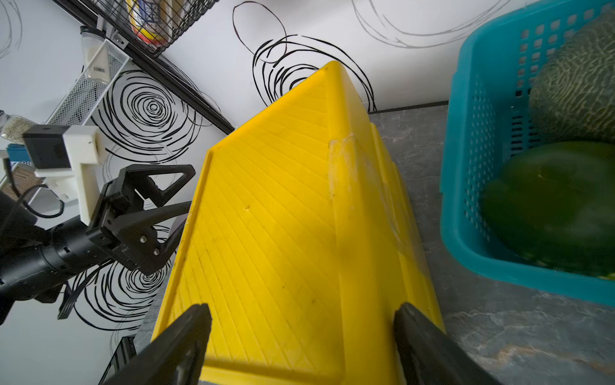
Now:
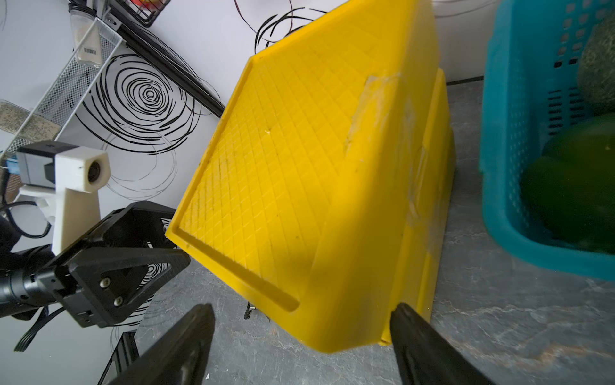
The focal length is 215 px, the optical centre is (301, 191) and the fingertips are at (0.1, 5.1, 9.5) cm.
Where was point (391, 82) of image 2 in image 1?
[349, 141]
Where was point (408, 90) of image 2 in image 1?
[361, 144]
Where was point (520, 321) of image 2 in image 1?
[482, 324]
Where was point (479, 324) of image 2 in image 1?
[447, 327]
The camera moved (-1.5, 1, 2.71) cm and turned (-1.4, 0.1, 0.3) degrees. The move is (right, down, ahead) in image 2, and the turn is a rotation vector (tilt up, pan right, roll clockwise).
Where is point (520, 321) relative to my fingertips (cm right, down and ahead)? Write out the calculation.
Same point in image 1: (482, 324)
Lens distortion: small
Corrected for the turn = (482, 324) rotated by (1.4, -0.1, -0.3) degrees = (479, 316)
Parallax in x = 479 − 520 = -41 px
Pixels from centre = 479 − 301 = 178 px
Depth = (focal length × move right − pixels from centre × move ahead) ÷ parallax = (215 × (-1.5) − 178 × 2.71) ÷ (-41) = (-322.5 − 482.38) ÷ (-41) = -804.88 ÷ (-41) = 19.6 cm
Right of the camera ≈ 20.1 cm
Down from the camera ≈ 11.1 cm
From the fingertips = (right, down, depth) − fingertips = (20.1, 11.1, 19.6) − (0.1, 5.1, 9.5) = (20.0, 6.0, 10.1) cm
Would closing now pinch that exact spot? no
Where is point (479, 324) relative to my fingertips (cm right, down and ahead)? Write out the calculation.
Same point in image 1: (447, 327)
Lens distortion: small
Corrected for the turn = (447, 327) rotated by (1.4, -0.1, -0.3) degrees = (445, 319)
Parallax in x = 445 − 479 = -34 px
Pixels from centre = 445 − 301 = 144 px
Depth = (focal length × move right − pixels from centre × move ahead) ÷ parallax = (215 × (-1.5) − 144 × 2.71) ÷ (-34) = (-322.5 − 390.24) ÷ (-34) = -712.74 ÷ (-34) = 21.0 cm
Right of the camera ≈ 17.5 cm
Down from the camera ≈ 12.2 cm
From the fingertips = (right, down, depth) − fingertips = (17.5, 12.2, 21.0) − (0.1, 5.1, 9.5) = (17.4, 7.1, 11.5) cm
Would closing now pinch that exact spot? no
